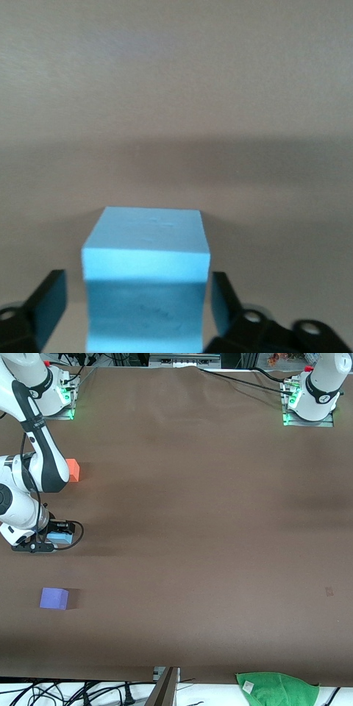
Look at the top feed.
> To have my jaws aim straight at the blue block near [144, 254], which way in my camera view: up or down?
Up.
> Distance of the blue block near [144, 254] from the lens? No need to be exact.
13 cm.
